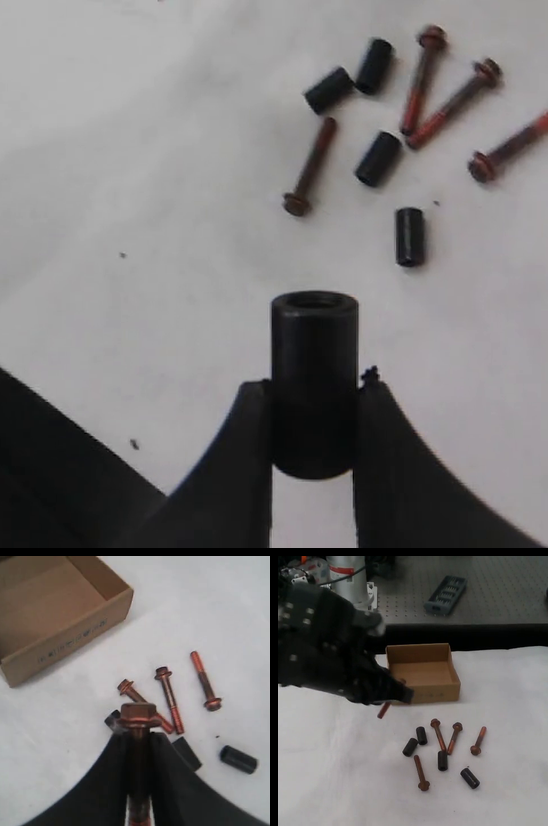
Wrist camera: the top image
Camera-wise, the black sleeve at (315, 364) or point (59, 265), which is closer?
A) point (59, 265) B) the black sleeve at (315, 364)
B)
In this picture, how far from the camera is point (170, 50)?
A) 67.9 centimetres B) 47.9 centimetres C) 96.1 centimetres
B)
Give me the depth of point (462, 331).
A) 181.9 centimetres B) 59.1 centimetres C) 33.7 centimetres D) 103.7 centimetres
C)
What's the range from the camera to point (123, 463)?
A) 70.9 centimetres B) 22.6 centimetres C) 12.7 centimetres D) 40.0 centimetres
D)
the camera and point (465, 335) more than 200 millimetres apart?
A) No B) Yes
B)
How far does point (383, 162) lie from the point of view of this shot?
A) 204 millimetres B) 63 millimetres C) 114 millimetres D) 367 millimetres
D)
